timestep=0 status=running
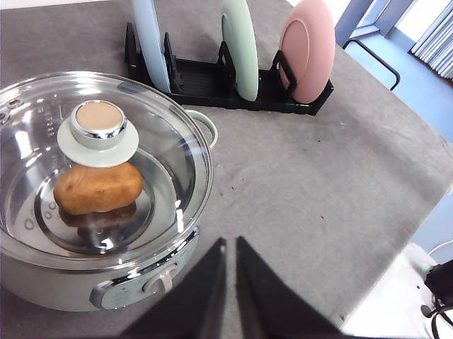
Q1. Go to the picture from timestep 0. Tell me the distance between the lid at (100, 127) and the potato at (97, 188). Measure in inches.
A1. 3.8 inches.

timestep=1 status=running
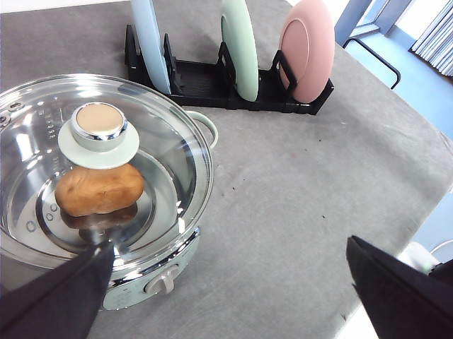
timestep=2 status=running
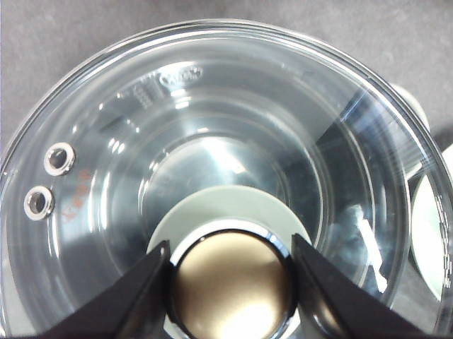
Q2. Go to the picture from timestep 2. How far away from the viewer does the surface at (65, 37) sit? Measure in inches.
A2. 12.8 inches.

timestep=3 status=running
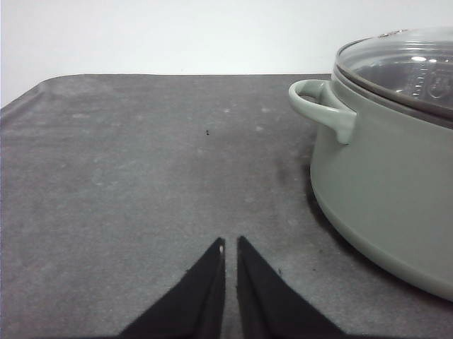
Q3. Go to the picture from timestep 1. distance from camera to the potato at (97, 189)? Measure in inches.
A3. 14.0 inches.

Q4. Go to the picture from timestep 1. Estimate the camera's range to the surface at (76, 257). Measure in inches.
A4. 3.6 inches.

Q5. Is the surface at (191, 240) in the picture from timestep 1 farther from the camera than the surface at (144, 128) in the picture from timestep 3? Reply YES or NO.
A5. NO.

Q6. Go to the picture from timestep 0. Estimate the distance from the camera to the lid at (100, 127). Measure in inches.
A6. 11.2 inches.

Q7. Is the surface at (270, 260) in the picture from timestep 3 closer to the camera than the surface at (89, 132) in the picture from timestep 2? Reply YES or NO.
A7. NO.

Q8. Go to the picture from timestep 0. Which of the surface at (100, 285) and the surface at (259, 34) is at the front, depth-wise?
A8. The surface at (100, 285).

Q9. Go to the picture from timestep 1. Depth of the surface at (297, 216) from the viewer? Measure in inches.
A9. 21.5 inches.

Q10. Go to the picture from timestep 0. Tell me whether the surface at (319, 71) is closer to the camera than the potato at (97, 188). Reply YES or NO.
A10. NO.

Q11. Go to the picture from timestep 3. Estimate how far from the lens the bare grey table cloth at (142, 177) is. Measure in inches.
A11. 14.6 inches.

